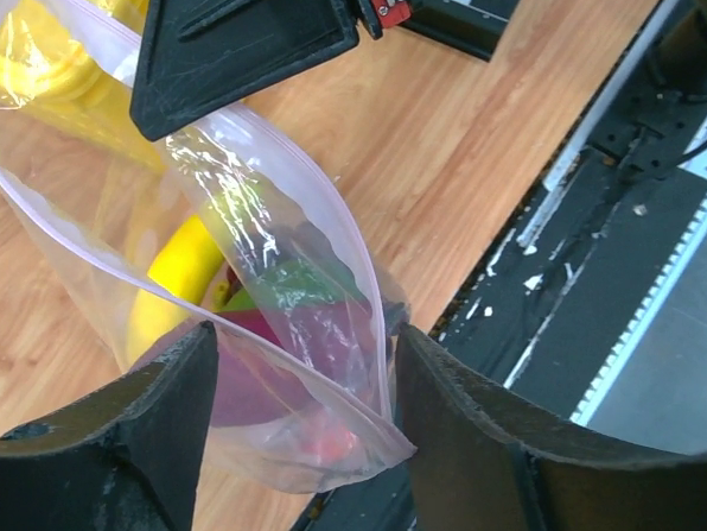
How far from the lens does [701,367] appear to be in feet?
1.359

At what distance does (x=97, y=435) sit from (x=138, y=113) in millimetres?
124

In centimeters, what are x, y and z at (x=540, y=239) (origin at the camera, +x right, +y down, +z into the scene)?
(15.2, -2.1, 43.4)

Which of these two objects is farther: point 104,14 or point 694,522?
point 104,14

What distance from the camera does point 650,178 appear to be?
1.444 feet

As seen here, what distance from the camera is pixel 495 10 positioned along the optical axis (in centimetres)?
43.1

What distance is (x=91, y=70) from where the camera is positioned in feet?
0.667

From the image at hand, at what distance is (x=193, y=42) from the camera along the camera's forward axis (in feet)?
0.495

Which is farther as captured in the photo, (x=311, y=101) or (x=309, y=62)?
(x=311, y=101)

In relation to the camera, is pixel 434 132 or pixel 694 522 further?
pixel 434 132

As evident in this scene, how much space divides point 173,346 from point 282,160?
0.075m

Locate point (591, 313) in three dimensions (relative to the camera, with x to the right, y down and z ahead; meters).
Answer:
(0.188, 0.038, 0.421)

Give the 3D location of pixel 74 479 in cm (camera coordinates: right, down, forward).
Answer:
(-3.1, 2.4, 5.4)

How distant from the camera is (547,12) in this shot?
0.471m

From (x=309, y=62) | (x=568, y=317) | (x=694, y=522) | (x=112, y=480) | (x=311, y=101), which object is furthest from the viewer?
(x=311, y=101)

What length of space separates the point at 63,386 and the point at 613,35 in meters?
0.563

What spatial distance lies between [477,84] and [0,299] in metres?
0.458

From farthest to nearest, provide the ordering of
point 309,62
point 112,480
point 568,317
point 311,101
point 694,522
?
point 311,101
point 568,317
point 309,62
point 112,480
point 694,522

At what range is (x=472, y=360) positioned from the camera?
16.34 inches

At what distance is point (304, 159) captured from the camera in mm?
165

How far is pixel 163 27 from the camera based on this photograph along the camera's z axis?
0.149 metres

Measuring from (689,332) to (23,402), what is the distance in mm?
544
